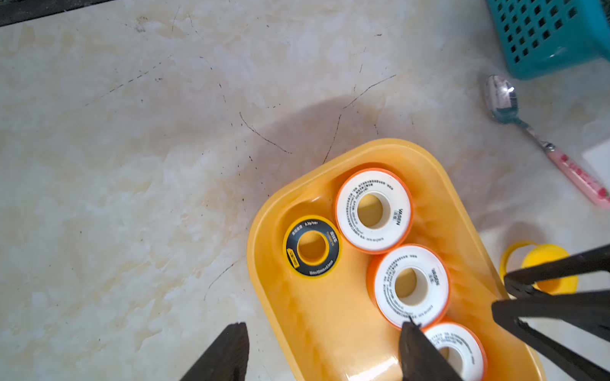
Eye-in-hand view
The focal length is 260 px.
Give me the direct distance from the point at (398, 364) to the point at (326, 355). Give it in centimeters. Round it. Tell me briefly. Answer: 7 cm or so.
Estimate depth: the point at (398, 364). Give it in centimeters. Round it. Tell me briefly. Answer: Close to 23 cm.
depth of the point at (176, 118)
Give it in centimeters. Round it. Tell me briefly. Answer: About 25 cm from the camera.
Not the pixel distance, the real one: how far is the point at (160, 157) from the point at (38, 274)? Give it in centimeters. Round it. Tell me briefly. Answer: Around 14 cm.
